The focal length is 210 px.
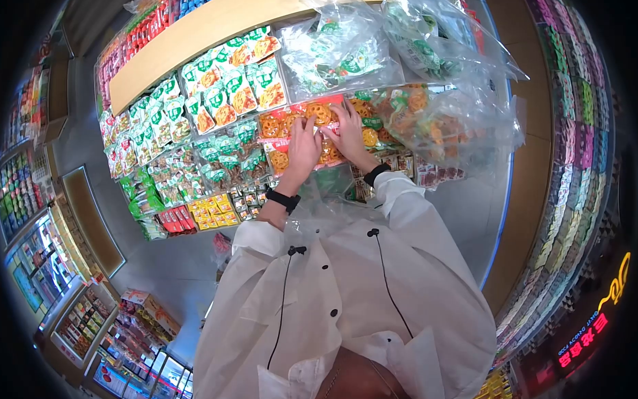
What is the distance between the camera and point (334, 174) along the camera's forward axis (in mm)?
795

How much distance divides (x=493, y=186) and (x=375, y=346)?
191.0 centimetres

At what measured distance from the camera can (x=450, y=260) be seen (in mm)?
281

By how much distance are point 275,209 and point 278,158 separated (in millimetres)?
242

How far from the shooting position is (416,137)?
19.06 inches

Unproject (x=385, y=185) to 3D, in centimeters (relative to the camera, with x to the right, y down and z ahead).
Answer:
(15.0, -3.0, 45.5)

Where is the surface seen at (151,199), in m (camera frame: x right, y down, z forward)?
(-0.780, 0.001, 0.748)

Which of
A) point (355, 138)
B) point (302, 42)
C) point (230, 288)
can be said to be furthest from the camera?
point (355, 138)

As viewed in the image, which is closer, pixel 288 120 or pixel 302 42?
pixel 302 42

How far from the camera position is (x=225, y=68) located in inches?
15.53

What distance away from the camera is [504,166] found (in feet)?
4.25

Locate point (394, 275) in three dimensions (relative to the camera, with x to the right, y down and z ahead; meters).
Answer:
(0.110, 0.110, 0.276)

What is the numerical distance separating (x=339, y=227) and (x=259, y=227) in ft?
0.67

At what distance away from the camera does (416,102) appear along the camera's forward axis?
1.446 ft

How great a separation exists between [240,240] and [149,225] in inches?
41.09

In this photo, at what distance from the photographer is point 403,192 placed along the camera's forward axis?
0.42m

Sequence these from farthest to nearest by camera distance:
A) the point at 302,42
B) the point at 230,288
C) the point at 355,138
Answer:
the point at 355,138 → the point at 302,42 → the point at 230,288

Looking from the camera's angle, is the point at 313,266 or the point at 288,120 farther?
the point at 288,120

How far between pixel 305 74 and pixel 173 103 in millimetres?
356

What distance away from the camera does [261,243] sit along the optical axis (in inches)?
14.88

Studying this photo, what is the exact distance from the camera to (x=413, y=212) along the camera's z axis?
15.04 inches

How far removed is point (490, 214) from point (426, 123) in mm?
1763

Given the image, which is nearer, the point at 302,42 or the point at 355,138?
the point at 302,42
